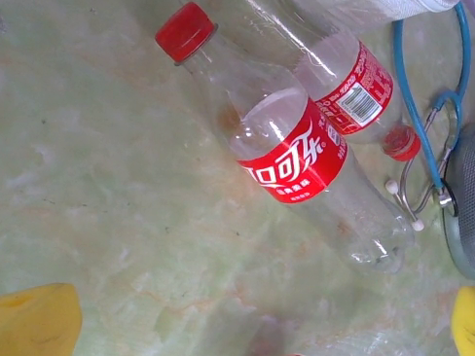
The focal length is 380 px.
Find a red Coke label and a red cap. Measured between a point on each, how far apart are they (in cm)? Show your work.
Red Coke label: pixel (305, 163), depth ≈ 22.6 cm
Red cap: pixel (188, 29), depth ≈ 19.5 cm
Gap across the image ≈ 9.3 cm
Depth gap = 22.6 - 19.5 = 3.1 cm
Total distance = √(gap across the image² + depth gap²) = √(9.3² + 3.1²) = 9.8 cm
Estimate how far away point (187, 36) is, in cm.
19.5
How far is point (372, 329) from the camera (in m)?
0.36
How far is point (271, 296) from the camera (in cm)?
28.1
